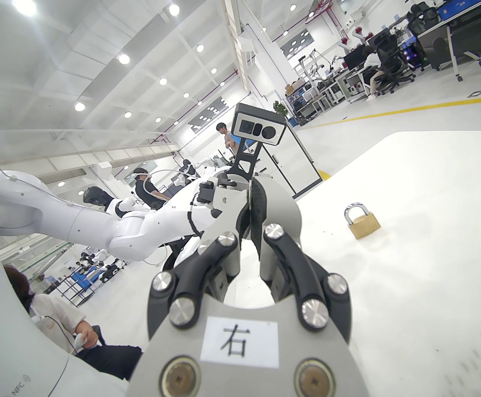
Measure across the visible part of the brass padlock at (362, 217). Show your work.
True size: about 4.2 cm
Edge pixels: (348, 226), (371, 212)
Size in pixels = sqrt((371 - 348)^2 + (226 - 212)^2) = 27 px
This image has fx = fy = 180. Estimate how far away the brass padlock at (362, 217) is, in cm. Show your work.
Depth = focal length * true size / size in pixels = 180 * 4.2 / 27 = 28.0 cm
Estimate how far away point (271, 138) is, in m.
0.252
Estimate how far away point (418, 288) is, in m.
0.186
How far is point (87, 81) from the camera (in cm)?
315.9
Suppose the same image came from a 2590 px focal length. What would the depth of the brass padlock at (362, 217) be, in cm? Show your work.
Depth = focal length * true size / size in pixels = 2590 * 4.2 / 27 = 402.9 cm
